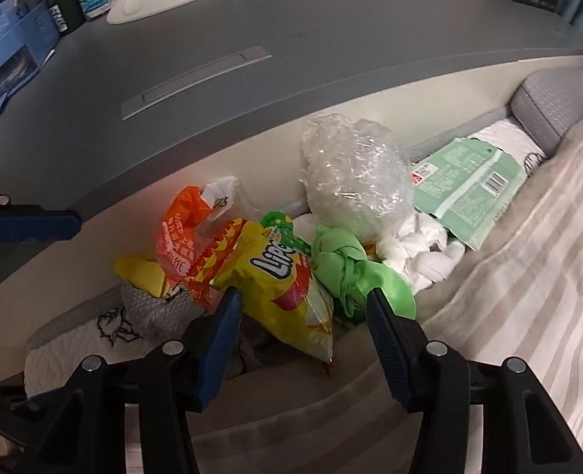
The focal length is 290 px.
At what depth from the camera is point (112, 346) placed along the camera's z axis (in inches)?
7.11

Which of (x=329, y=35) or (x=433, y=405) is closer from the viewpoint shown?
(x=433, y=405)

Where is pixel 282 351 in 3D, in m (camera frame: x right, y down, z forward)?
(-0.005, 0.060, 0.142)

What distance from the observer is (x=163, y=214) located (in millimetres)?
158

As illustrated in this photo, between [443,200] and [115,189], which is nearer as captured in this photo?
[115,189]

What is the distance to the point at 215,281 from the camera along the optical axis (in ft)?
0.393

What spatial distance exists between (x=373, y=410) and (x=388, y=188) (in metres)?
0.112

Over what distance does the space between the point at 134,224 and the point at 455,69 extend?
25.2 centimetres

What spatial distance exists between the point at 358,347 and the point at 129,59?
25.4 centimetres

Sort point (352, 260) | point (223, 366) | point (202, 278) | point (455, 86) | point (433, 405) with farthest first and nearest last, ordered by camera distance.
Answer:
point (455, 86), point (352, 260), point (202, 278), point (223, 366), point (433, 405)

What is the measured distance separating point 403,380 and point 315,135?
0.138 meters

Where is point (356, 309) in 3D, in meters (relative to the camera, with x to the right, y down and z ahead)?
(0.034, 0.039, 0.145)

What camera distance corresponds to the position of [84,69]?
0.172 meters

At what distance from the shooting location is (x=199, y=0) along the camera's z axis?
207 mm

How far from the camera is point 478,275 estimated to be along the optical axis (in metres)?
0.132

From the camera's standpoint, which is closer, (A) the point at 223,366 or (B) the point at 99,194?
(A) the point at 223,366

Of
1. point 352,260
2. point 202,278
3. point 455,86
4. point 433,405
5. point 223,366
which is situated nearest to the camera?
point 433,405

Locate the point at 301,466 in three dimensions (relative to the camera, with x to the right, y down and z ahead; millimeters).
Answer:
(3, 86, 81)

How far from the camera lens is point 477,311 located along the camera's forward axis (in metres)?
0.111

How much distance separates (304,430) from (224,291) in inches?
2.71

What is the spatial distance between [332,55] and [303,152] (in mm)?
66

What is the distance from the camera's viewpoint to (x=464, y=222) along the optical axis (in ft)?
0.561

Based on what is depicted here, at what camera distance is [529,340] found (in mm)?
91
